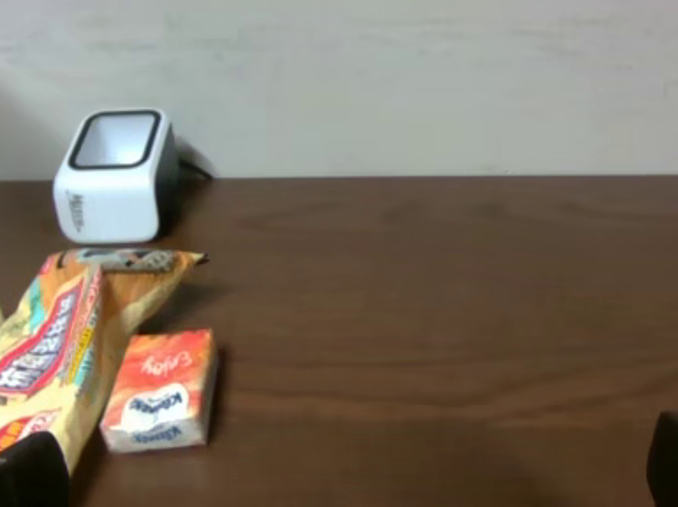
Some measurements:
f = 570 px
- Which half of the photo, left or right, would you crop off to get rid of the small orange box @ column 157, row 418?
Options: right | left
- left
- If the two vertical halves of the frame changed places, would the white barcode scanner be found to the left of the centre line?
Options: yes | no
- no
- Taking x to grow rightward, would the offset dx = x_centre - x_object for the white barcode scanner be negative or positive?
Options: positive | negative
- positive
